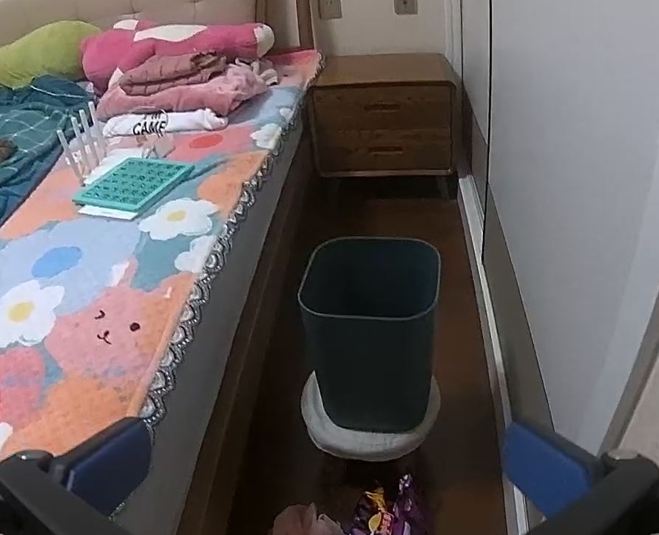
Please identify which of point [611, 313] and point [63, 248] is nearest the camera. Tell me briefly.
Point [611, 313] is in front.
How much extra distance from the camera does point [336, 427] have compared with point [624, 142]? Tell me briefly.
By about 20.5 inches.
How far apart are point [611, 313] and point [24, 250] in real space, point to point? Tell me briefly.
approx 42.3 inches
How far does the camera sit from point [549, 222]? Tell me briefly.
Point [549, 222] sits about 30.5 inches away.
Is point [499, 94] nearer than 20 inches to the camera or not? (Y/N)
N.
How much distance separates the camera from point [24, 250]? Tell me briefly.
Somewhere near 40.7 inches.
